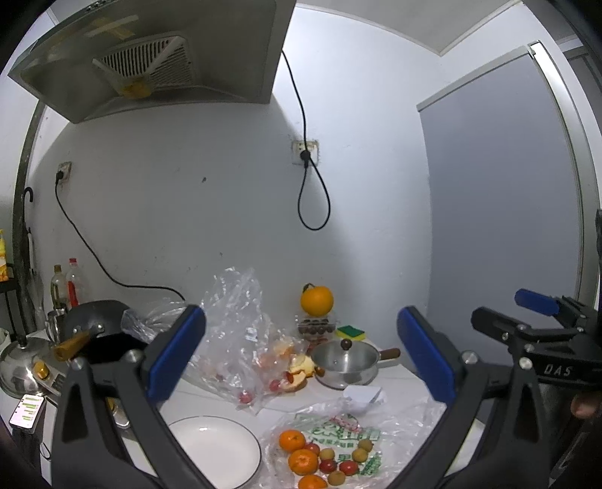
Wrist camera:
the spot at pixel 479,193 vs the spot at pixel 306,202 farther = the spot at pixel 306,202
the spot at pixel 479,193 / the spot at pixel 306,202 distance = 530 mm
camera range to the spot at pixel 446,259 = 573 mm
the spot at pixel 487,264 or the spot at pixel 201,140 in front = the spot at pixel 487,264
depth at the spot at pixel 187,212 = 666 mm
dist the spot at pixel 446,259 to the spot at pixel 201,140 = 858 mm
depth to the spot at pixel 265,198 = 720 mm
